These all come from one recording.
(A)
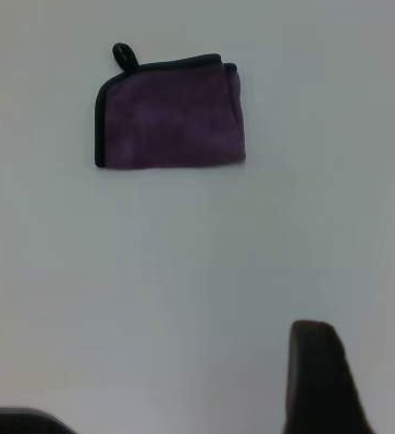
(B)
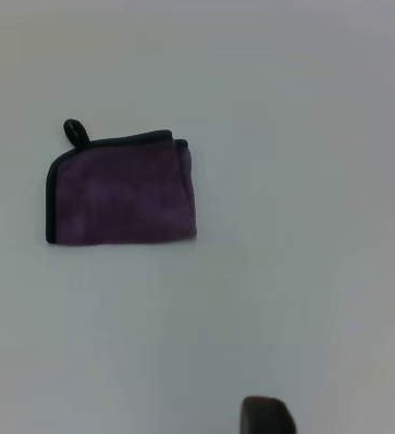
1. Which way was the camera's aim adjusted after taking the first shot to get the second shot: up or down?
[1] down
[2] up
[2] up
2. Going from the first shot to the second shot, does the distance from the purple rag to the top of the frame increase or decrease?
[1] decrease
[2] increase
[2] increase
